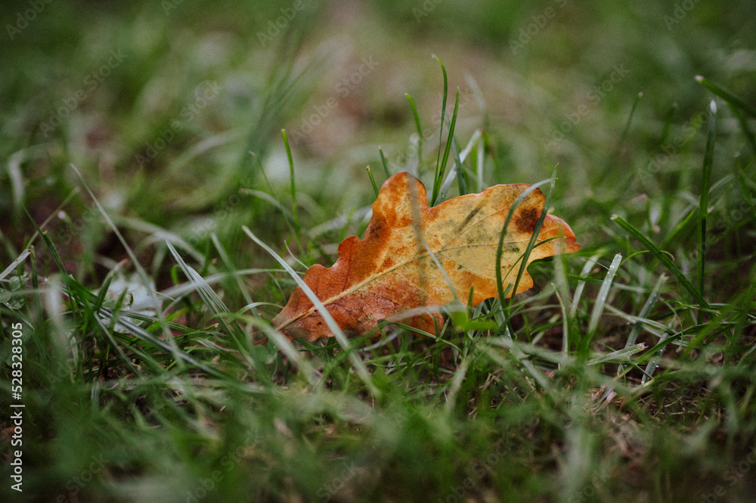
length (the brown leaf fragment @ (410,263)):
9 cm
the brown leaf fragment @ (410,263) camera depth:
16 cm
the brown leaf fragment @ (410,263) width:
5 cm
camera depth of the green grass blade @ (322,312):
14 cm
